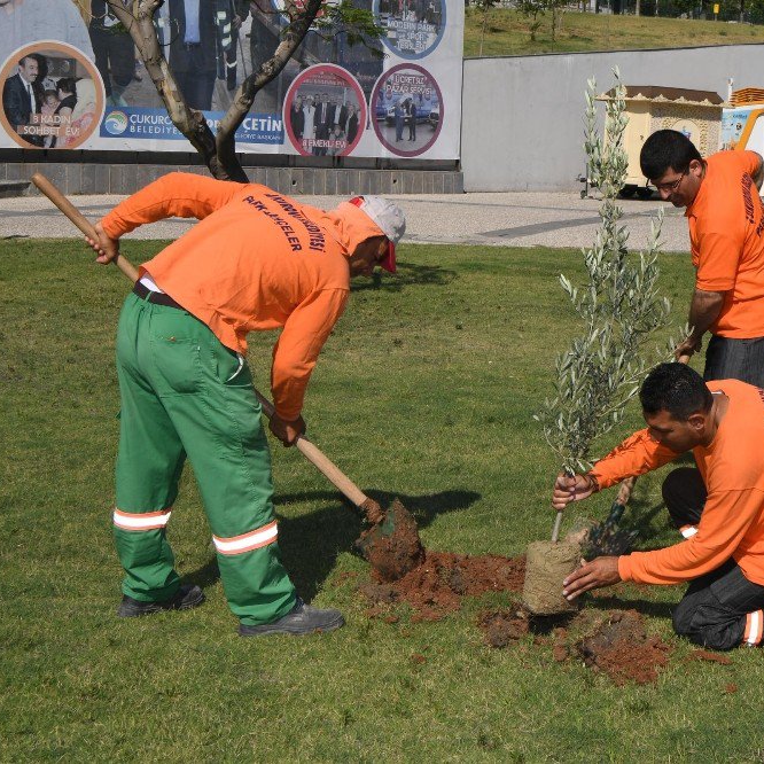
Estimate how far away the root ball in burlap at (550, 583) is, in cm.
485.2
